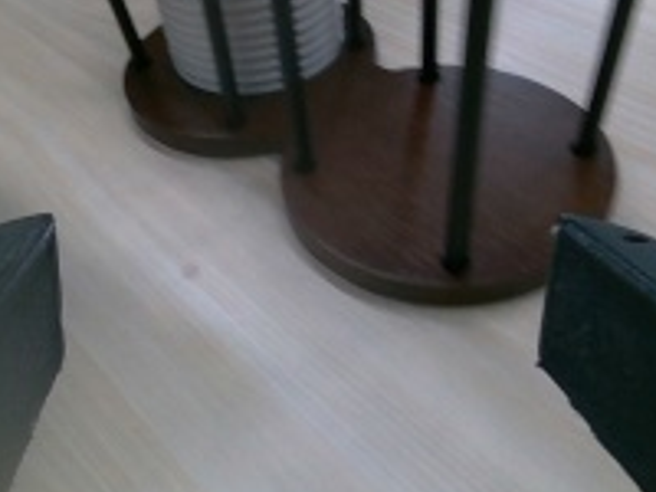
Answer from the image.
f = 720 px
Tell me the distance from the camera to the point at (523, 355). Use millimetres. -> 203 mm.
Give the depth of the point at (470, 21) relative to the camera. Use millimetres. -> 146 mm.
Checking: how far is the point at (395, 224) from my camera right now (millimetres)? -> 223 mm.
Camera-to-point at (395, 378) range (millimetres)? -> 201 mm.
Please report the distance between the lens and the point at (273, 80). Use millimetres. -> 270 mm.
